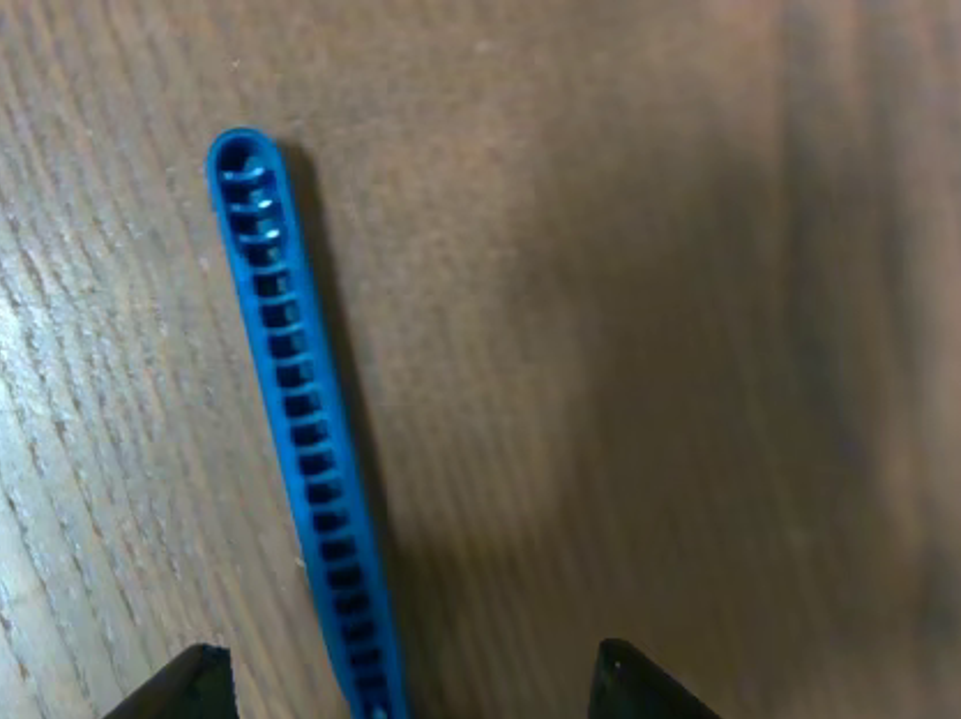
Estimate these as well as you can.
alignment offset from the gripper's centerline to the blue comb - Left by 2 cm, up by 5 cm
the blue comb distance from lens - 11 cm
